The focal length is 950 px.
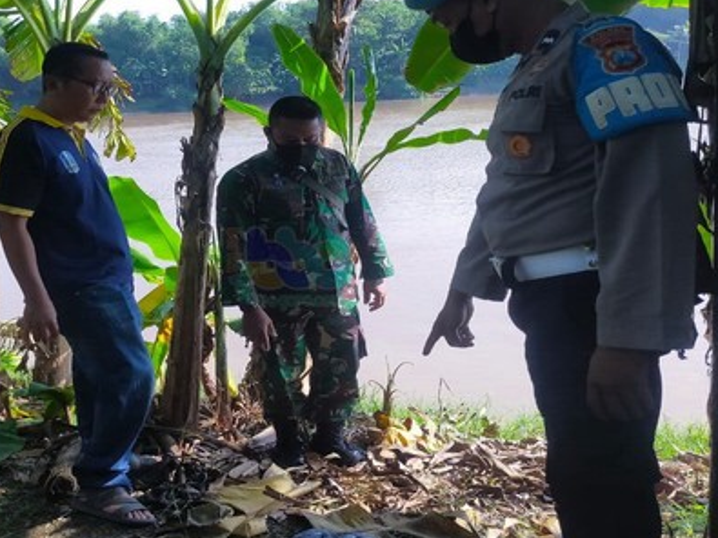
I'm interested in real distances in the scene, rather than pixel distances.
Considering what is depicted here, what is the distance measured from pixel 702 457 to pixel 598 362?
3.01 metres

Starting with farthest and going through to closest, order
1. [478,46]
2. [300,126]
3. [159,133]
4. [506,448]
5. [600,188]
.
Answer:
[159,133], [506,448], [300,126], [478,46], [600,188]

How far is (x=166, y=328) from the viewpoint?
185 inches

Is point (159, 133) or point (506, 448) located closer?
point (506, 448)

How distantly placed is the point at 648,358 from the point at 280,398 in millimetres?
2438

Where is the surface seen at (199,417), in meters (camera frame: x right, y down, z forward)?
(-0.78, 0.72, 4.59)

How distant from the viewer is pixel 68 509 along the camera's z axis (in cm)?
341

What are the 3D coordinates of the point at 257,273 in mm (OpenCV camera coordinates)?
(-425, 19, 3938)

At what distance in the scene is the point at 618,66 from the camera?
5.80 feet

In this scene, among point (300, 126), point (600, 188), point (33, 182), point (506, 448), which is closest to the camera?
point (600, 188)

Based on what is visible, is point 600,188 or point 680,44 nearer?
point 600,188

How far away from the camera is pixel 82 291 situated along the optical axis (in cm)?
324

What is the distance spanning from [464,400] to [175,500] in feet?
12.2

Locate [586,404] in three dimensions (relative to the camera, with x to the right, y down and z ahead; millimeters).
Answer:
(449, 269, 1925)

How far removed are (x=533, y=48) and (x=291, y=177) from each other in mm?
1979

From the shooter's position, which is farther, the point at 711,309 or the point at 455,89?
the point at 455,89

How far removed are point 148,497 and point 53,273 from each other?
0.95 meters

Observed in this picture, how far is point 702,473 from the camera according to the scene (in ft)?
13.6

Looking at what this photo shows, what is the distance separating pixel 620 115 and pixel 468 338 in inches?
36.0

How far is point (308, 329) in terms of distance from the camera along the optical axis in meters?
4.00

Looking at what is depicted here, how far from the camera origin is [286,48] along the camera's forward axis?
4.33m

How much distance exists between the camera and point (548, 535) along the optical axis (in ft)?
10.8

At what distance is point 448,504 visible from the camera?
363 cm
